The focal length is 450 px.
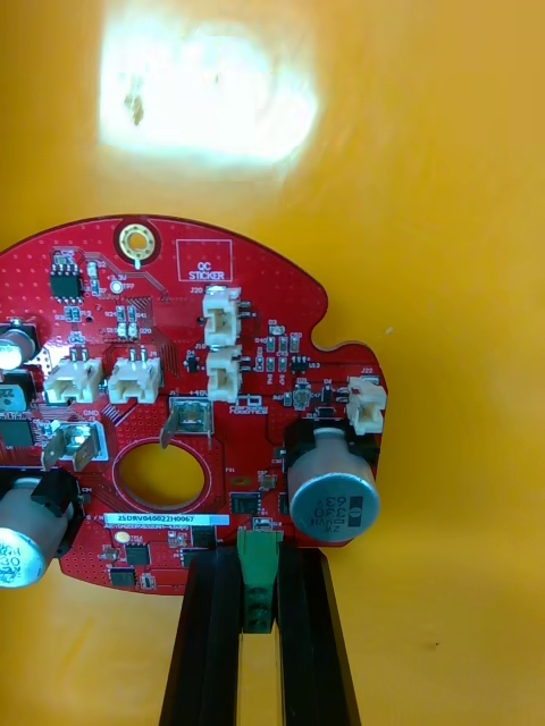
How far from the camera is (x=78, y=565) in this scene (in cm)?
10.8

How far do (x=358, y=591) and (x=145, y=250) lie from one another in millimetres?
96

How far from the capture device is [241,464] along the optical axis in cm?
9.7

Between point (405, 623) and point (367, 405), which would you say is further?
point (405, 623)

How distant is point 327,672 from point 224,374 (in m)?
0.053

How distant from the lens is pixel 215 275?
0.081 metres

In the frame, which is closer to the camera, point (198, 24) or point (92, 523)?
point (198, 24)

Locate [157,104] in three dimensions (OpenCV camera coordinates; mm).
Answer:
(-20, -48, 86)

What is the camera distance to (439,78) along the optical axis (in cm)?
8.4

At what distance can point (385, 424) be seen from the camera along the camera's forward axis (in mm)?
101

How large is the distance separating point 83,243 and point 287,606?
0.251ft

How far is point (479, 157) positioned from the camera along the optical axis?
87 mm

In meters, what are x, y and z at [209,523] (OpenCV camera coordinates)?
(-0.012, 0.040, 0.103)

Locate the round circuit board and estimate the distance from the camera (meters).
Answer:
(170, 397), 0.090 meters

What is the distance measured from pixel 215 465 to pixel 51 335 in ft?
0.140

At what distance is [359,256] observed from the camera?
92 millimetres

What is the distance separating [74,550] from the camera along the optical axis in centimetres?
10.6
